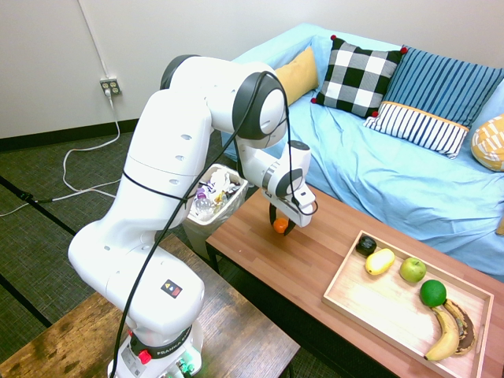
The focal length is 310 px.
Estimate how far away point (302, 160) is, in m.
0.882
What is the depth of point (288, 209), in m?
1.009
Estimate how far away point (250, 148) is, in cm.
81.5
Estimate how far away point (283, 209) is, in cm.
103.2
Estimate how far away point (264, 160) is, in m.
0.872
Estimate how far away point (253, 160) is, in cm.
87.4
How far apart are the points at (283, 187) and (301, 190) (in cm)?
13.9
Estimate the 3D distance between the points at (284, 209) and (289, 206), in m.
0.027
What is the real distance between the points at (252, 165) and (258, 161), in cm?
2.1
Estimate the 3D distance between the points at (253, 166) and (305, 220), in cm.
25.1
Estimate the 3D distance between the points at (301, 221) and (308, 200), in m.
0.074
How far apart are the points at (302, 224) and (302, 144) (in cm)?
25.4
